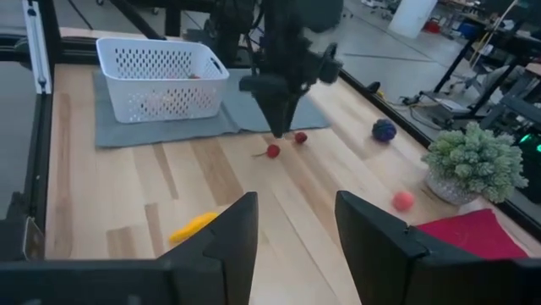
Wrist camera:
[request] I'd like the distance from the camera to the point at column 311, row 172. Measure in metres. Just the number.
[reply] 0.475
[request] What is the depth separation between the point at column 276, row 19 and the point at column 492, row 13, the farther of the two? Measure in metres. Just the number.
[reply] 2.539
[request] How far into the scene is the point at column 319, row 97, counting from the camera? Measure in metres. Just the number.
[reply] 0.708
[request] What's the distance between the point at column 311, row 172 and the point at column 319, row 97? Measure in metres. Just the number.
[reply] 0.298
